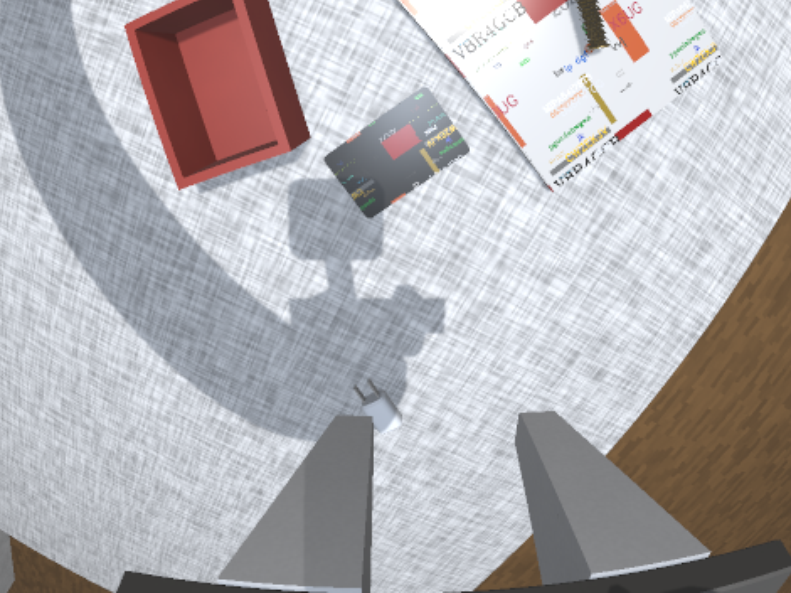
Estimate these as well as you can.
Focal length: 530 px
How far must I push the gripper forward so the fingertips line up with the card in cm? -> 27.5
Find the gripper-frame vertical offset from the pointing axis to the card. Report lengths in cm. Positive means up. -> 0.4
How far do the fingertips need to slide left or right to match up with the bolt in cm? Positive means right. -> 11.1
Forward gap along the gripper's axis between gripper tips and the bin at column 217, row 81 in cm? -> 27.8
